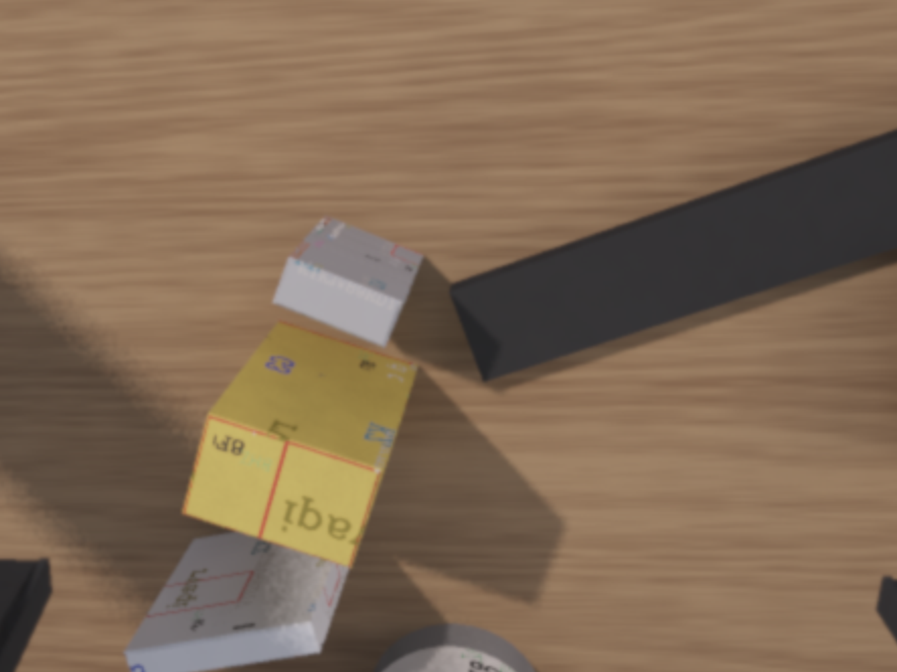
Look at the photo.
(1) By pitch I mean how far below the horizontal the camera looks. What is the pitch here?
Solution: 73°
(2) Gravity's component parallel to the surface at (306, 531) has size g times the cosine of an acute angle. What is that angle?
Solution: 90°
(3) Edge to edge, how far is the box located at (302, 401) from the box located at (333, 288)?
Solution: 2.0 centimetres
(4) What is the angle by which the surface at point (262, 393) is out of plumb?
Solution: 0°
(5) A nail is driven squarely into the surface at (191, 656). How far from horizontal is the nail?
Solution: 89°
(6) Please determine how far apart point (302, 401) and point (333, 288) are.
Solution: 3.1 centimetres
